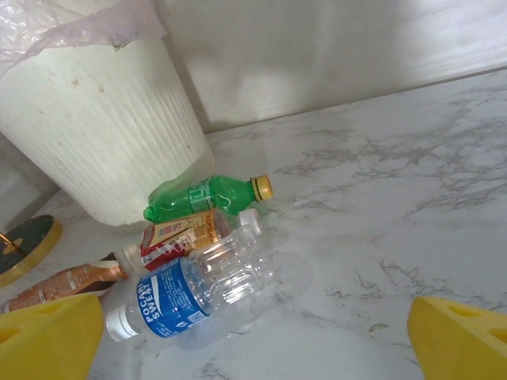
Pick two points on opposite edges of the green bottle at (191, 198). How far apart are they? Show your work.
True span ≈ 15.6 cm
Edges: (148, 203), (271, 190)
Span in the image = √((271 - 148)² + (203 - 190)²) = 124 px
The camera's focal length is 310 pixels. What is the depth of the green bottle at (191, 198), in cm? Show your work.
Depth = focal length × true span / span in the image = 310 × 15.6 / 124 = 39.0 cm
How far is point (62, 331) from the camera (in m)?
0.08
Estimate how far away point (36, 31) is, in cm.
29.0
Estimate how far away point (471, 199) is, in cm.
29.7
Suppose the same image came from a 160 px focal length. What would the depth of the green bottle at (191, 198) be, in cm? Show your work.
Depth = focal length × true span / span in the image = 160 × 15.6 / 124 = 20.1 cm
